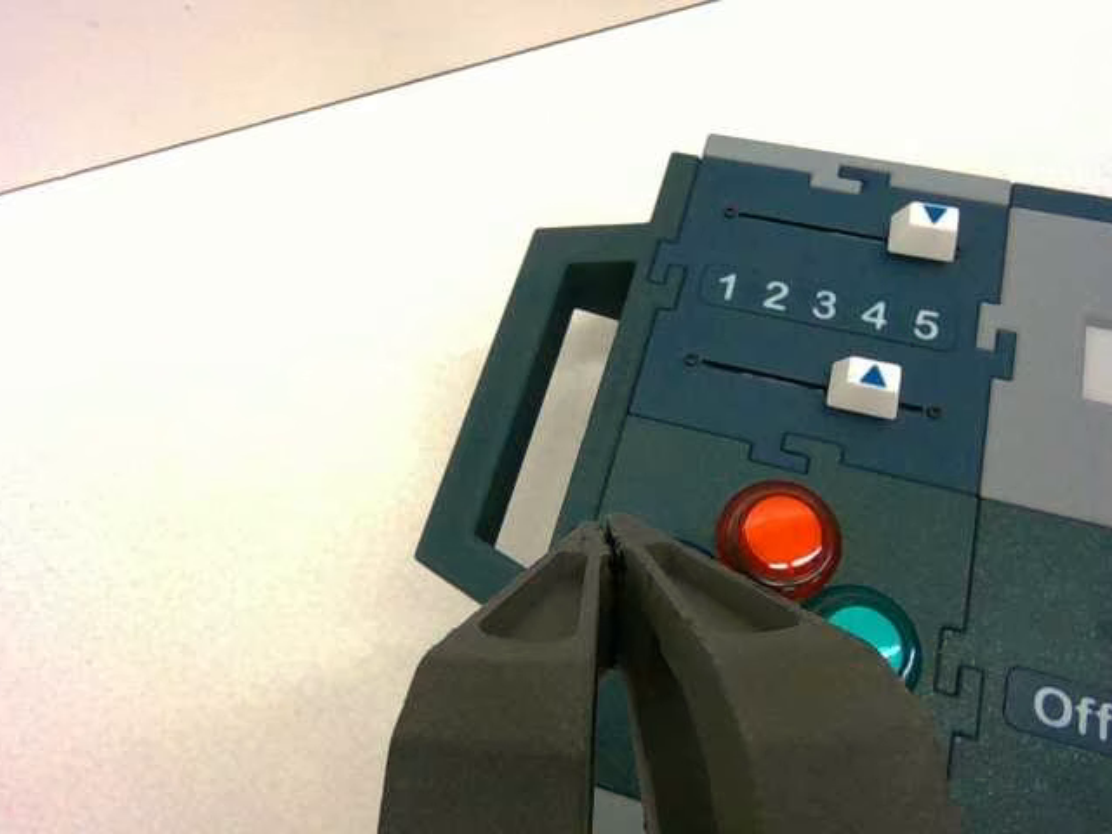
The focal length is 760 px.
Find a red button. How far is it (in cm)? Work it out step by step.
Pixel: (775, 525)
Opposite edges: (728, 506), (837, 564)
Size in the image = sqrt((837 - 728)^2 + (564 - 506)^2) = 123 px
Real size: about 3.2 cm
Depth = focal length * real size / size in the image = 760 * 3.2 / 123 = 19.8 cm
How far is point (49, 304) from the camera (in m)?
0.381
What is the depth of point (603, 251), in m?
0.247
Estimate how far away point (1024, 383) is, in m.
0.215
